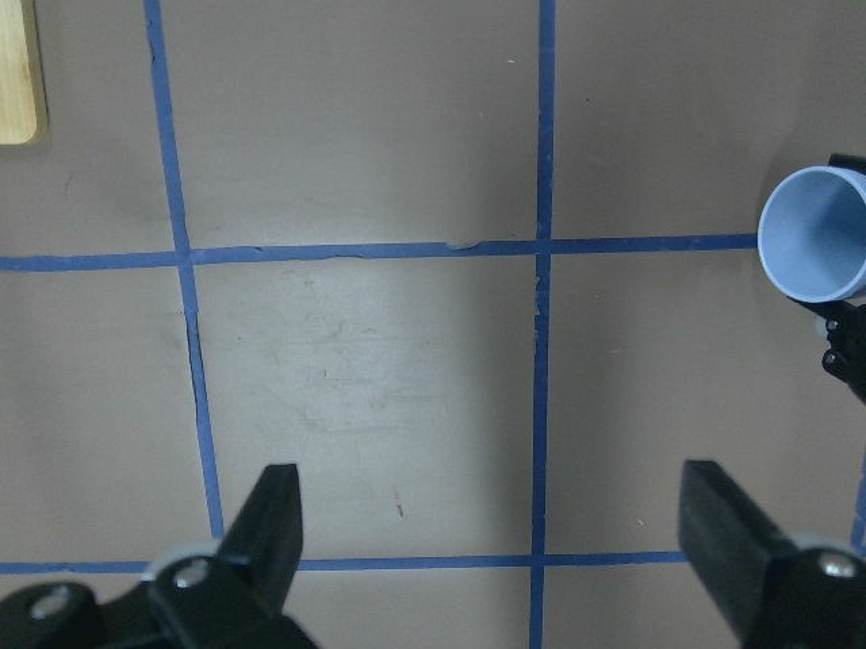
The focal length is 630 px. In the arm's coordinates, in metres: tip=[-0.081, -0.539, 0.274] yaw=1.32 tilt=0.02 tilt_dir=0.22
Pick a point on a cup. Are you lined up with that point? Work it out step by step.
Cup: at (813, 217)
Going straight down, the gripper lands at: (465, 289)
Error right in the picture ≈ 0.215 m
Error up in the picture ≈ 0.044 m
Picture right, in the arm's axes = (cos(yaw), sin(yaw)) = (cos(1.32), sin(1.32)) = (0.248, 0.969)
Picture up, in the arm's axes = (-sin(yaw), cos(yaw)) = (-0.969, 0.248)
Move = error right × picture right + error up × picture up = 0.215 × (0.248, 0.969) + 0.044 × (-0.969, 0.248) = (0.011, 0.219) m
Target = tip + move = (-0.081, -0.539) + (0.011, 0.219) = (-0.070, -0.320) m
Length of the move = √(0.011² + 0.219²) = 0.219 m
Lined up (within 0.02 m)? 0.219 ≥ 0.02, so no
